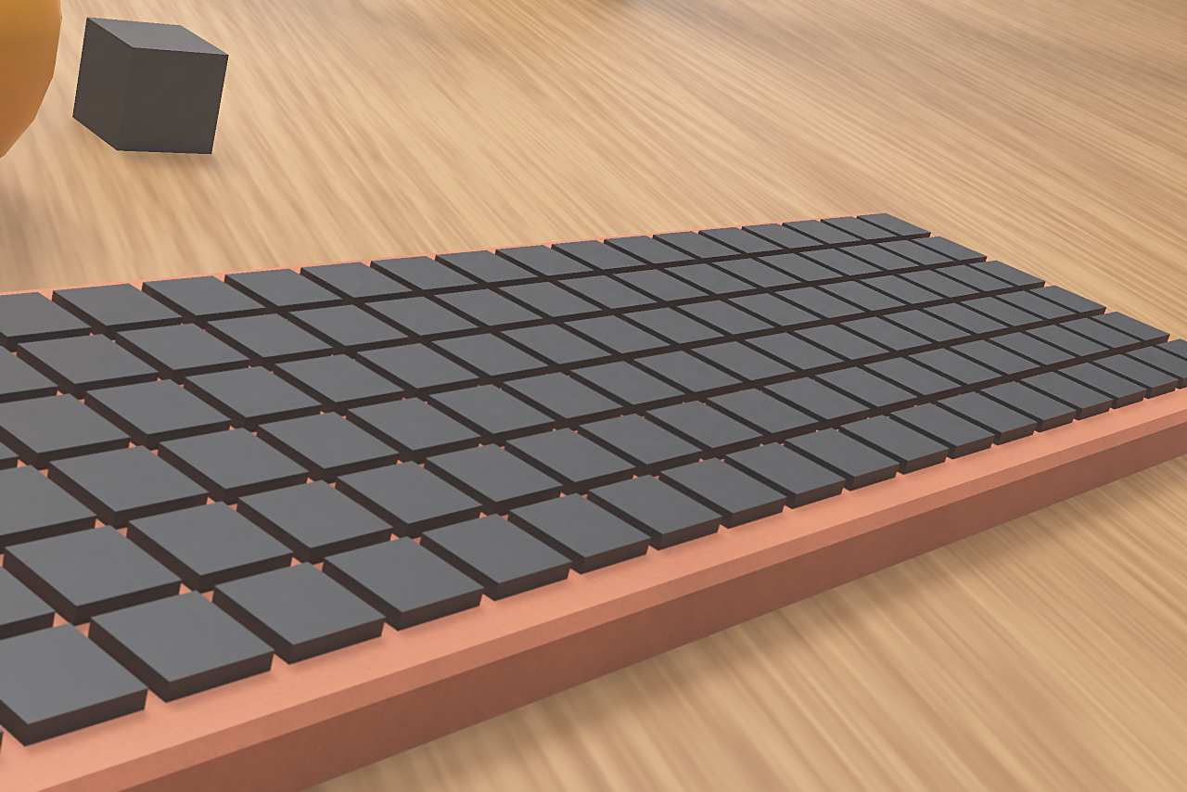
how far away is the cube at pixel (149, 86) from the camera in this shot
Report lengths in metres. Answer in JSON.
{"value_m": 0.459}
What's the camera's distance to the keyboard at pixel (503, 476) in metres? Answer in JSON.
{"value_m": 0.291}
am i right that the spot at (1117, 304) is further from camera than the spot at (992, 77)
Answer in JSON.
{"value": false}
Is the spot at (956, 95) farther from the camera than the spot at (6, 721), or is it the other way around? Answer in JSON.
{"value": "spot at (956, 95)"}
How much extra depth does the spot at (435, 226) have over the spot at (374, 629) in metres? Answer in JSON.
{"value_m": 0.229}
